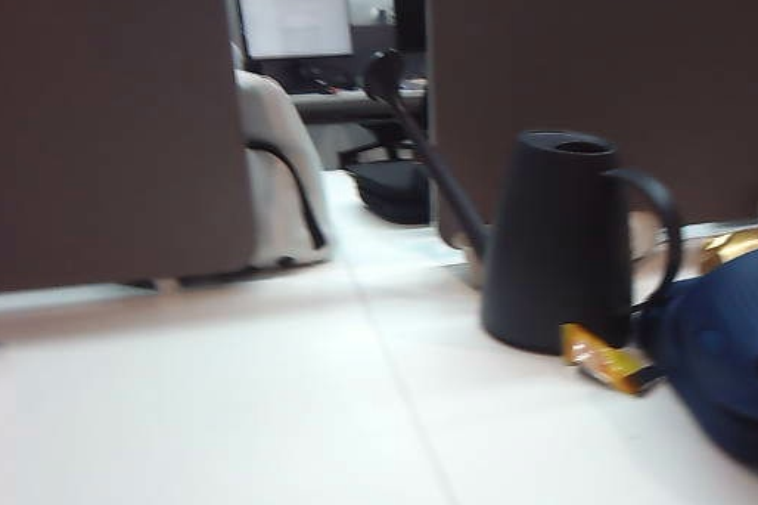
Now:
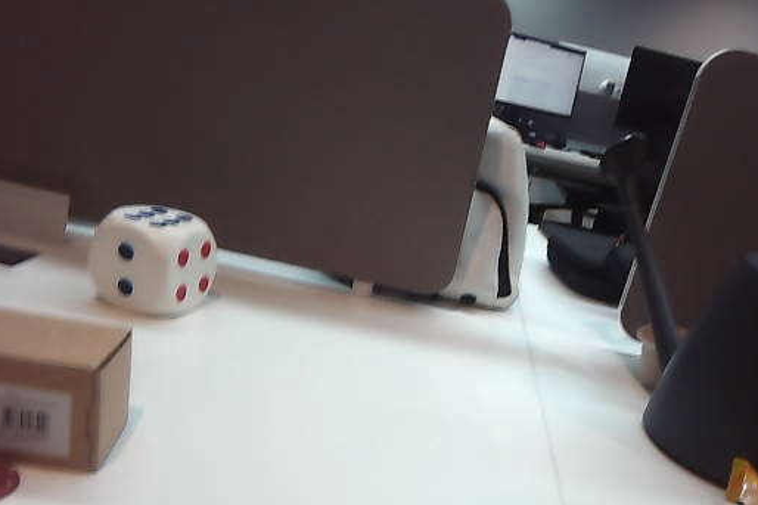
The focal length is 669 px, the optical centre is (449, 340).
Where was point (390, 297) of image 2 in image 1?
[201, 285]
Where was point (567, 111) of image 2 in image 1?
[347, 50]
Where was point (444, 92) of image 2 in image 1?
[175, 55]
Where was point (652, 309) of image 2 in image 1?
[459, 215]
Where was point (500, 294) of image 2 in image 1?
[316, 246]
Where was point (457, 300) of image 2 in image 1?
[274, 266]
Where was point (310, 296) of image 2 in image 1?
[114, 310]
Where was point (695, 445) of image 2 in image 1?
[527, 326]
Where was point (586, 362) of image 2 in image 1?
[418, 285]
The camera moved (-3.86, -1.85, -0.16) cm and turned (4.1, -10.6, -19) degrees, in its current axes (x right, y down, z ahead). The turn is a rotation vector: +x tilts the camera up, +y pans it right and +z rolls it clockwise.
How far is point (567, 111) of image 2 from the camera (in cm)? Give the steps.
Match in image 1: (347, 50)
Lens distortion: small
Corrected for the turn = (347, 50) rotated by (-4.1, 10.6, 19) degrees = (560, 107)
Parallax in x = 560 - 567 = -7 px, too small to triangulate
Depth by eye ≈ 397.9 cm
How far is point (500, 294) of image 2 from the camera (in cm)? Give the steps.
Match in image 1: (316, 246)
Lens distortion: small
Corrected for the turn = (316, 246) rotated by (-4.1, 10.6, 19) degrees = (469, 278)
Parallax in x = 469 - 500 = -31 px
Pixels from centre = 469 - 449 = 20 px
Depth = (focal length * move right - pixels from centre * move ahead) / parallax = (669 * (-3.86) - 20 * (-0.16)) / (-31) = (-2582.34 - (-3.2)) / (-31) = -2579.14 / (-31) = 83.2 cm
